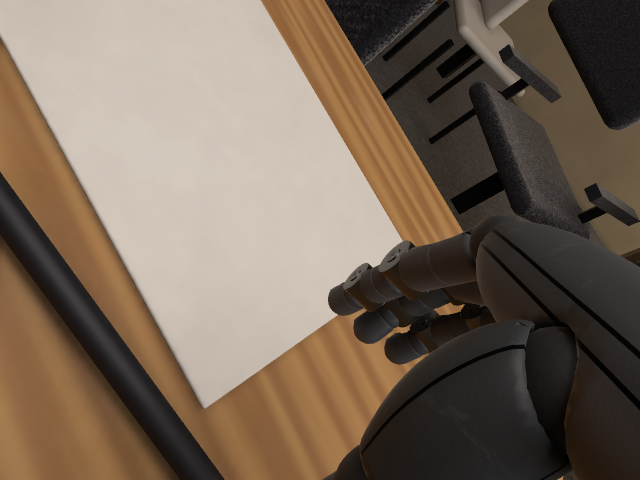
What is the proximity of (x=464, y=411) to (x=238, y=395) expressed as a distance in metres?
0.217

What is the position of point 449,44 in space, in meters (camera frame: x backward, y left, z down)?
(-2.190, -0.558, -0.843)

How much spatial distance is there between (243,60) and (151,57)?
0.089 metres

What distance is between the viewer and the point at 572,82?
3.809 metres

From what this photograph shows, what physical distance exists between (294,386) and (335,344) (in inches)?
1.94

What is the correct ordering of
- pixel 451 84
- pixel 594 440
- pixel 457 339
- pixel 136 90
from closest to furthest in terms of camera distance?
pixel 594 440
pixel 457 339
pixel 136 90
pixel 451 84

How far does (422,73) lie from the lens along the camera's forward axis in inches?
116.76

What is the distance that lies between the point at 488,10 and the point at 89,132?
2.453 metres

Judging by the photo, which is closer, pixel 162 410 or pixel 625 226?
pixel 162 410

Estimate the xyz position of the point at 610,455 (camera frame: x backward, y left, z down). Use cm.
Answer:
(-6.0, -3.4, 2.6)

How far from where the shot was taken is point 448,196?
247.0cm

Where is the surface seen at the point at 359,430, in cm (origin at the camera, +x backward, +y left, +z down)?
(-32.1, -2.5, 12.0)

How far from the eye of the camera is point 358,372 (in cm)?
34.3

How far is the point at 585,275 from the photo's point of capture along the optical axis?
82 millimetres

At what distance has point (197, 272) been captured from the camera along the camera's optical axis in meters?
0.287

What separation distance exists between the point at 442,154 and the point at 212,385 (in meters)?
2.535

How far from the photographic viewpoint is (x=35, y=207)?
0.244 meters

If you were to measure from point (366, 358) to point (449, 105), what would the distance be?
291.8 centimetres

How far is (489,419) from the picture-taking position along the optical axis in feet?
0.241

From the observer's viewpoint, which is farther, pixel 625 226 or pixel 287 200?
pixel 625 226

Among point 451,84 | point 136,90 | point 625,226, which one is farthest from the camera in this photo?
point 625,226

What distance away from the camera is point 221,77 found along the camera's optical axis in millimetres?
379

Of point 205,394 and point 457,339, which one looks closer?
point 457,339
